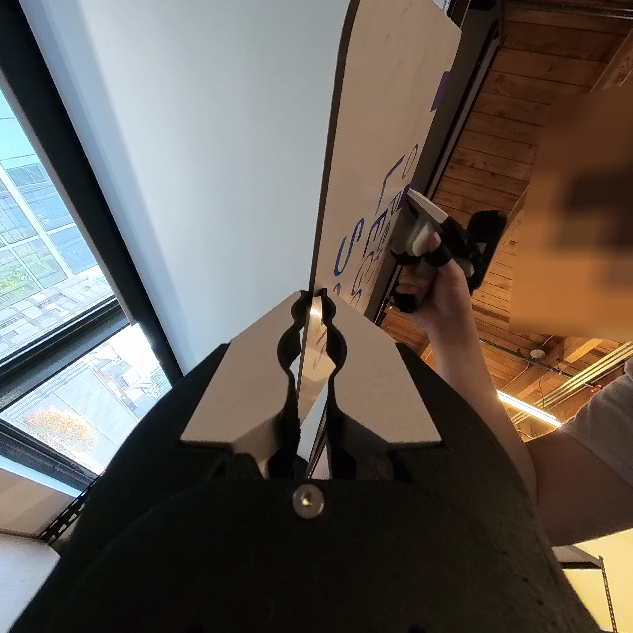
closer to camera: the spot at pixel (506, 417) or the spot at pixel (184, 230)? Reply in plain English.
It looks like the spot at pixel (506, 417) is nearer.
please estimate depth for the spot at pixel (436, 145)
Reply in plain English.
About 0.642 m from the camera.
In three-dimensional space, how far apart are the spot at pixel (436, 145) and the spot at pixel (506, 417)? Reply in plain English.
They're about 0.619 m apart.
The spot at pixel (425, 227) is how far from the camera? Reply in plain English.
Roughly 0.309 m.
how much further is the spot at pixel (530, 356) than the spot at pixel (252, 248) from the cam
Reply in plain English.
The gap is 2.904 m.
